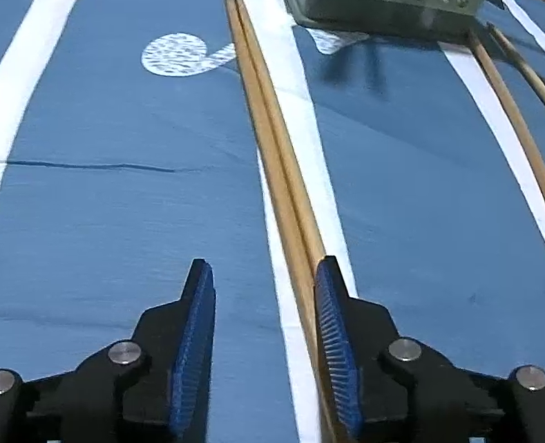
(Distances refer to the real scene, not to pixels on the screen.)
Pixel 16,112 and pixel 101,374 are 14 cm apart.
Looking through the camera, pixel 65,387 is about 7 cm away.
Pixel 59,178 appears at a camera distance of 15 cm.
